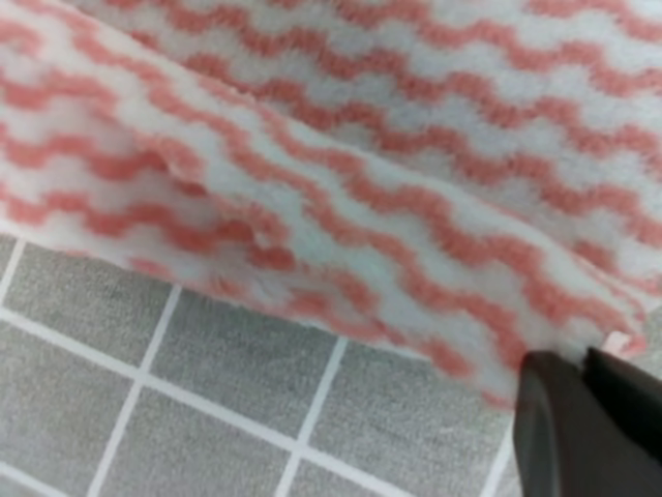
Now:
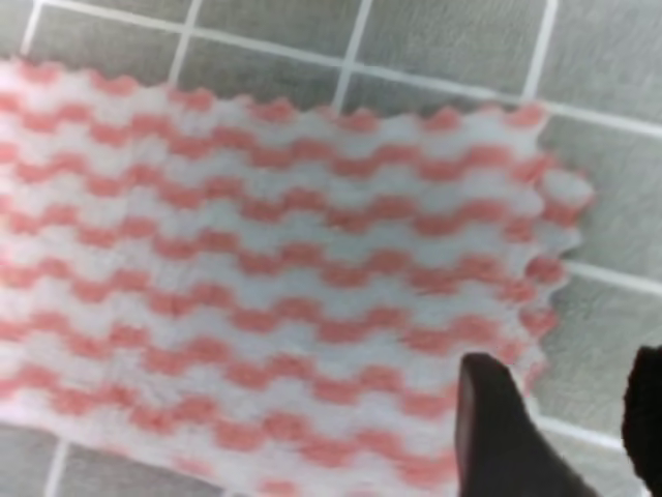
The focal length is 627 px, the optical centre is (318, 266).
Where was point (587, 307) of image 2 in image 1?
out of view
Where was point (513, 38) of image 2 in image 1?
out of view
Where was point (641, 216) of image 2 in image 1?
out of view
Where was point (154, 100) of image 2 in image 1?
out of view
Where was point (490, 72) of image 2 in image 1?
out of view
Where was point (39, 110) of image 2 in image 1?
out of view
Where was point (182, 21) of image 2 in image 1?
out of view
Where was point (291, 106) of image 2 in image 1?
out of view
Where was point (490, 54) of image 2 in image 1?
out of view
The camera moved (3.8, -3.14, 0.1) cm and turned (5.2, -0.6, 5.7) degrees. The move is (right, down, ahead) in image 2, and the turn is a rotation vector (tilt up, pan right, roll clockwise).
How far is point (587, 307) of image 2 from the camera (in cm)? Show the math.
In image 1: out of view, so can't triangulate
Estimated depth ≈ 15.8 cm
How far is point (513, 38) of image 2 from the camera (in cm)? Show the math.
In image 1: out of view, so can't triangulate
Estimated depth ≈ 16.9 cm
